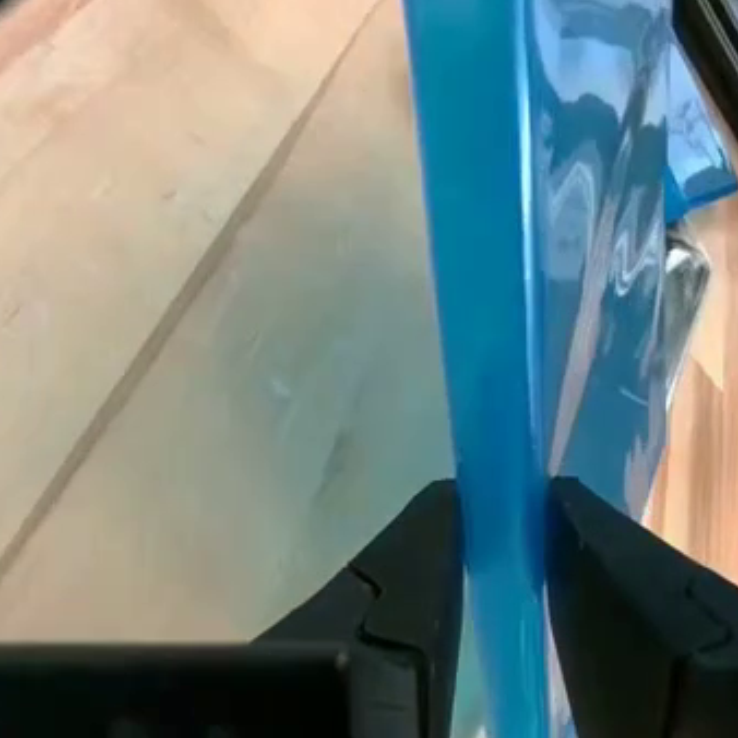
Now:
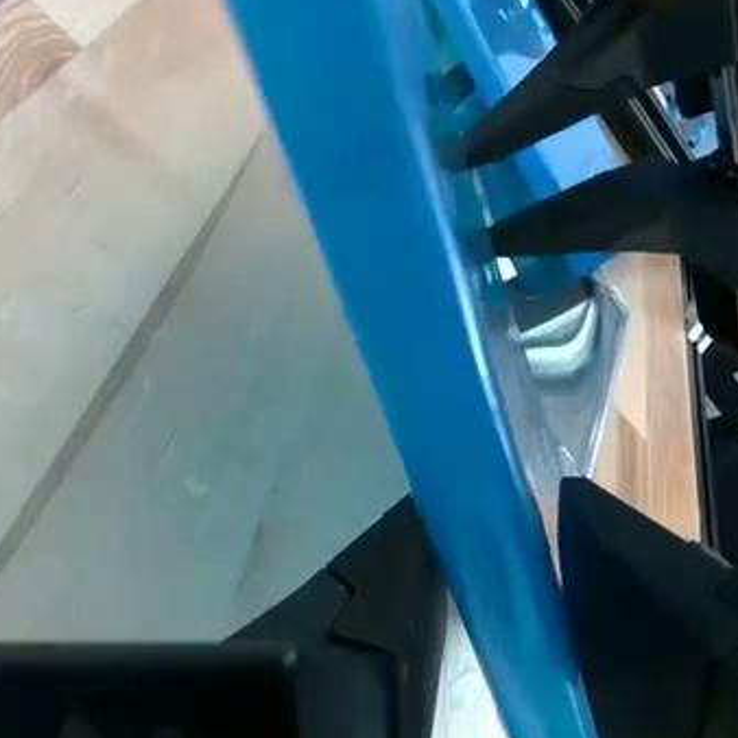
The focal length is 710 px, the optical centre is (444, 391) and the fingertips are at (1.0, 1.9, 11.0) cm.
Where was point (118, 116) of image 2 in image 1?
[212, 5]
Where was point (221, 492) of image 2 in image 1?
[304, 398]
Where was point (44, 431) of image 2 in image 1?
[134, 315]
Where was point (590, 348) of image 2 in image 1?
[670, 300]
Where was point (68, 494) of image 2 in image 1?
[156, 381]
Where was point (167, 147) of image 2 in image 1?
[257, 43]
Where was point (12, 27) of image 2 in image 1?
out of view
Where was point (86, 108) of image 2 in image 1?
out of view
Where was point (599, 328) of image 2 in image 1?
[680, 280]
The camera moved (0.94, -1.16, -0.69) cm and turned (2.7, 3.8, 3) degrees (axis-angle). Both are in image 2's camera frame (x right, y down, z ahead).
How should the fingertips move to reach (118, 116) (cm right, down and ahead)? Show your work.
Same point in image 1: (212, 5)
Lens distortion: small
With the camera's turn undone = (212, 5) rotated by (-2.7, -3.8, -3) degrees = (146, 52)
Shift in y = 52 - 116 = -64 px
Pixels from centre = 52 - 391 = -339 px
Depth = (focal length * move down - pixels from centre * move ahead) / shift = (710 * (-1.16) - (-339) * (-0.69)) / (-64) = (-823.6 - 233.91) / (-64) = -1057.51 / (-64) = 16.5 cm
Right of the camera = (x - centre x) * depth / focal length = (118 - 444) * 16.5 / 710 = -7.6 cm
Down from the camera = (y - centre y) * depth / focal length = (116 - 391) * 16.5 / 710 = -6.4 cm
Offset = (right, down, depth) - fingertips = (-7.6, -6.4, 16.5) - (1.0, 1.9, 11.0) = (-8.6, -8.3, 5.5) cm
Would the fingertips close on that exact spot? no
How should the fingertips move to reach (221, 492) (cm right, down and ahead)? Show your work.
Same point in image 1: (304, 398)
Lens distortion: small
With the camera's turn undone = (304, 398) rotated by (-2.7, -3.8, -3) degrees = (256, 441)
Shift in y = 441 - 492 = -51 px
Pixels from centre = 441 - 391 = 50 px
Depth = (focal length * move down - pixels from centre * move ahead) / shift = (710 * (-1.16) - 50 * (-0.69)) / (-51) = (-823.6 - (-34.5)) / (-51) = -789.1 / (-51) = 15.5 cm
Right of the camera = (x - centre x) * depth / focal length = (221 - 444) * 15.5 / 710 = -4.9 cm
Down from the camera = (y - centre y) * depth / focal length = (492 - 391) * 15.5 / 710 = 2.2 cm
Offset = (right, down, depth) - fingertips = (-4.9, 2.2, 15.5) - (1.0, 1.9, 11.0) = (-5.9, 0.3, 4.5) cm
Would the fingertips close on that exact spot? no
